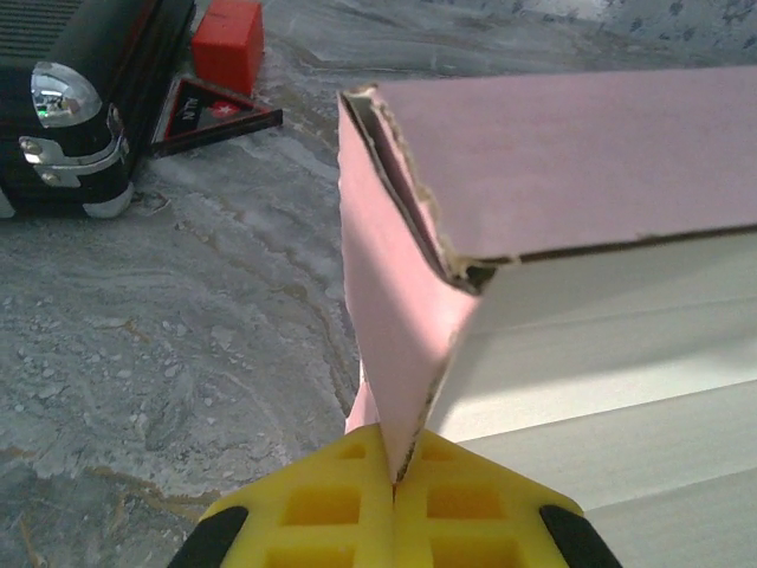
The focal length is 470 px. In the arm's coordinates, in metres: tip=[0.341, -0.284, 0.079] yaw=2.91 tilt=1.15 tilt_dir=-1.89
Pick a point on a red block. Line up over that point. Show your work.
Red block: at (226, 45)
Spot straight below the gripper: (390, 459)
Offset right in the image ≈ -0.084 m
Offset up in the image ≈ 0.227 m
Image right, in the arm's axes = (cos(yaw), sin(yaw)) = (cos(2.91), sin(2.91)) = (-0.973, 0.230)
Image up, in the arm's axes = (-sin(yaw), cos(yaw)) = (-0.230, -0.973)
Move = offset right × image right + offset up × image up = -0.084 × (-0.973, 0.230) + 0.227 × (-0.230, -0.973) = (0.030, -0.240) m
New position = tip + move = (0.341, -0.284) + (0.030, -0.240) = (0.371, -0.524) m
Length of the move = √(0.030² + (-0.240)²) = 0.242 m
Lined up before the move (within 0.02 m)? 0.242 ≥ 0.02, so no
